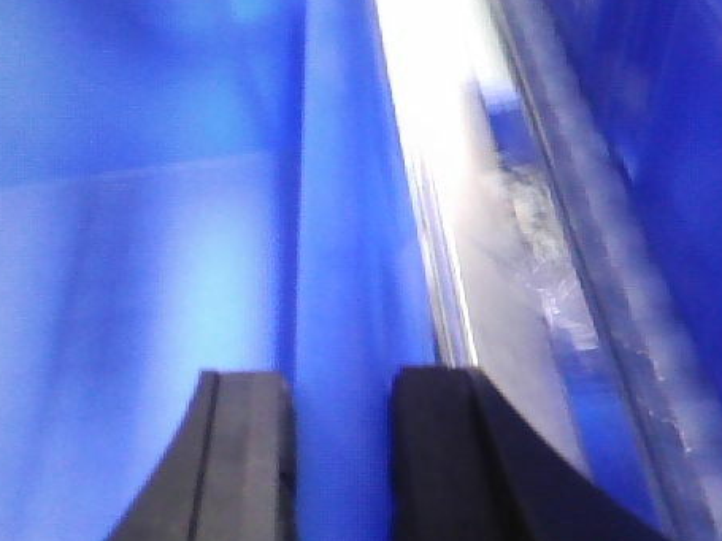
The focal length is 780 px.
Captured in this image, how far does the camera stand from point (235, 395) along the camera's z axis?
10.7cm

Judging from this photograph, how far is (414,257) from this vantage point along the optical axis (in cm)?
20.5

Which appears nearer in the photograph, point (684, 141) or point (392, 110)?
point (392, 110)

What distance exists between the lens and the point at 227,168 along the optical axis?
1.272 ft

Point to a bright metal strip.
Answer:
(419,89)

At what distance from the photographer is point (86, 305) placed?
0.352 metres

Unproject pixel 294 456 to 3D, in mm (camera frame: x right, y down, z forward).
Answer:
(-9, 25, 106)

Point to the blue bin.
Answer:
(64, 168)

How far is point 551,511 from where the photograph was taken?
3.28 inches

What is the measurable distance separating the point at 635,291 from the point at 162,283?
0.779 ft

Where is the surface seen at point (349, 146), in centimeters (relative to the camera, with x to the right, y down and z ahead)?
(-0.3, -3.0, 19.0)

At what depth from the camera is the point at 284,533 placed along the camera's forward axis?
89 mm

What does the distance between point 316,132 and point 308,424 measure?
92 millimetres

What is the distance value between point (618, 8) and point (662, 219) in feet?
0.378

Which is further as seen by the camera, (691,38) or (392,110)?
(691,38)

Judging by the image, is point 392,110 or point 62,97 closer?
point 392,110

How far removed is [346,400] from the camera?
11.8 centimetres

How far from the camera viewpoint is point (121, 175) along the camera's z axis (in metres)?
0.387

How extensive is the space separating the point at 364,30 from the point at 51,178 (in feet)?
0.725
